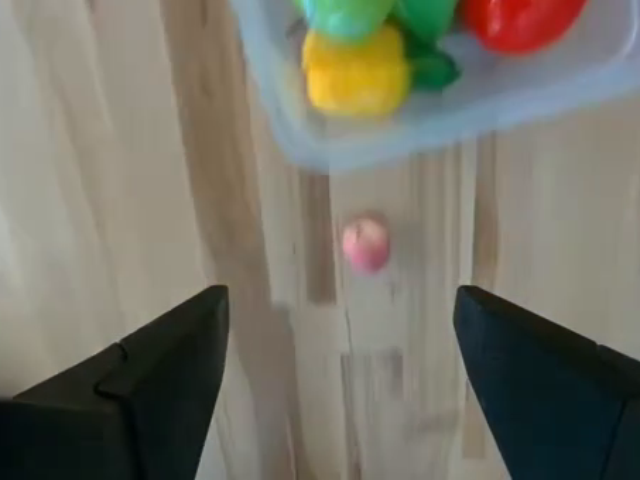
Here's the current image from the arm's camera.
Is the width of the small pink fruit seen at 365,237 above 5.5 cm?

No.

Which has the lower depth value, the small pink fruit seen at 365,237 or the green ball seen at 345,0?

The green ball.

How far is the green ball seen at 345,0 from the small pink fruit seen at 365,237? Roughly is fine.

13 cm.

